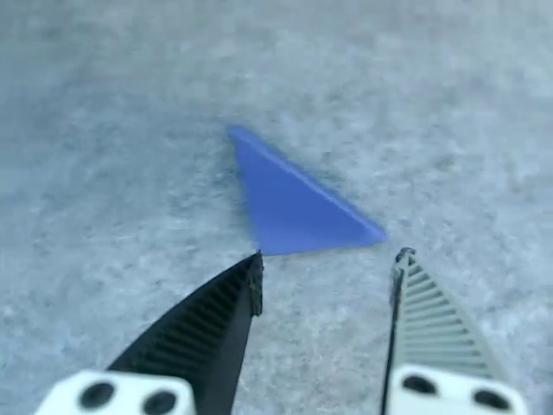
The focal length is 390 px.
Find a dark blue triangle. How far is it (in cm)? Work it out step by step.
Position in the image: (294, 208)
Edges: (259, 248), (311, 176)
Apparent span = sqrt((311 - 259)**2 + (248 - 176)**2) = 89 px
Physical span ~ 3.3 cm
Distance = focal length * physical span / apparent span = 390 * 3.3 / 89 = 14.5 cm
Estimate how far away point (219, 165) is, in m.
0.133
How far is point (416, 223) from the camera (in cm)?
13.8
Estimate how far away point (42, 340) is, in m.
0.166
